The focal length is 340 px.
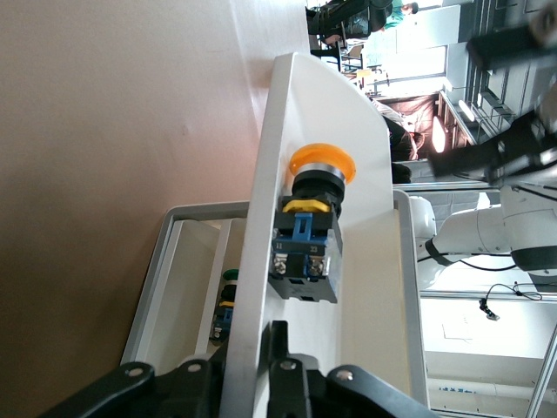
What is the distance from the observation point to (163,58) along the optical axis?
1.398 ft

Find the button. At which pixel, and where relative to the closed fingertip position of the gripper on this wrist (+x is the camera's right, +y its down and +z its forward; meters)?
(309,235), offset (0.024, -0.052, -0.006)

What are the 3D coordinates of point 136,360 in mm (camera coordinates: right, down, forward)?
(-146, 148, 337)

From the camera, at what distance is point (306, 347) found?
8.62 inches

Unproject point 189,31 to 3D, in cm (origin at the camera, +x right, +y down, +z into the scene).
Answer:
(-13.4, -26.4, 48.9)

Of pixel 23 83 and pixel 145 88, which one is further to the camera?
pixel 145 88

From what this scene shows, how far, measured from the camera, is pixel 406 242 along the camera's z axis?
0.316 metres

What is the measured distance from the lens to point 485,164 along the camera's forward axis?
329 mm

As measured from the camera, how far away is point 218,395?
0.099 metres

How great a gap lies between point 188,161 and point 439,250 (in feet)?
1.802

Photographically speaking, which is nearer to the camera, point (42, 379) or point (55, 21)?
point (42, 379)

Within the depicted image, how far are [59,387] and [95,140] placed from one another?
218 mm

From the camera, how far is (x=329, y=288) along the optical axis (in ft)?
0.516

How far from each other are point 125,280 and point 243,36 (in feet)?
1.827

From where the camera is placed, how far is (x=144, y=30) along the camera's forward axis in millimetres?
395

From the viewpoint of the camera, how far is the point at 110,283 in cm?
33.2

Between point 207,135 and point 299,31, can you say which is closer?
point 207,135

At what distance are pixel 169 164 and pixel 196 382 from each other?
0.366 meters
